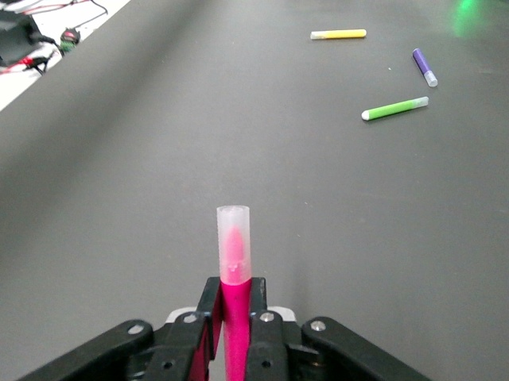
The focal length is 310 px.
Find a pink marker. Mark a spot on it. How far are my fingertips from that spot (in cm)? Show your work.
Where the fingertips would meet: pixel (237, 310), depth ≈ 16.4 cm
Pink marker: pixel (232, 217), depth ≈ 13.9 cm
Forward = object depth − fingertip depth = 13.9 − 16.4 = -2.5 cm
Right of the fingertips ≈ -0.1 cm
Down from the fingertips ≈ -5.1 cm
Total distance = √(forward² + right² + down²) = √((-2.5)² + (-0.1)² + (-5.1)²) = 5.7 cm
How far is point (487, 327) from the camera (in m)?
0.299
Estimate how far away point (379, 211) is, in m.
0.388
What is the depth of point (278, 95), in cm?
55.4
